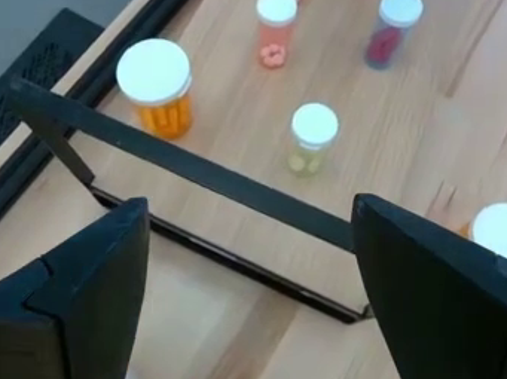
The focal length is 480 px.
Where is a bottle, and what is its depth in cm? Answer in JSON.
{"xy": [314, 124], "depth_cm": 28.1}
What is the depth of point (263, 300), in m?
0.342
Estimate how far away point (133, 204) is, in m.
0.101
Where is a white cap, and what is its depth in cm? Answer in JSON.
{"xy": [152, 72], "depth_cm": 29.7}
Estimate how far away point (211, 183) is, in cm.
19.4
